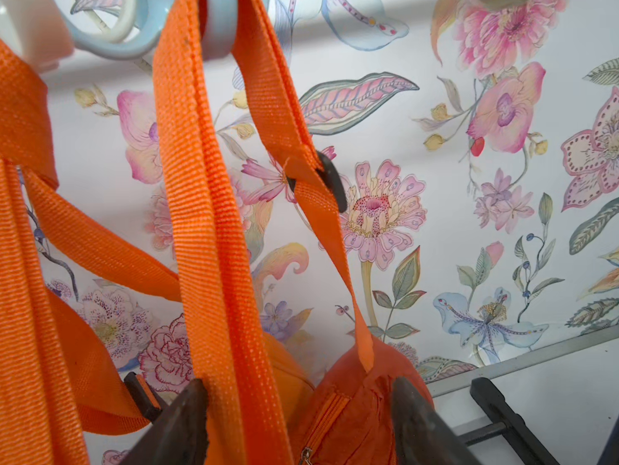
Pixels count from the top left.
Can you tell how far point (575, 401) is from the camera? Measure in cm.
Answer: 41
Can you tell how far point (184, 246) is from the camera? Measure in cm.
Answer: 9
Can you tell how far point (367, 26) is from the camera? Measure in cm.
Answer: 29
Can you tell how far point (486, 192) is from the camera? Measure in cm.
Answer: 39
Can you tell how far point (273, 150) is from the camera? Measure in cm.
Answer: 12
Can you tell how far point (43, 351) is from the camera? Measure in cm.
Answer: 9
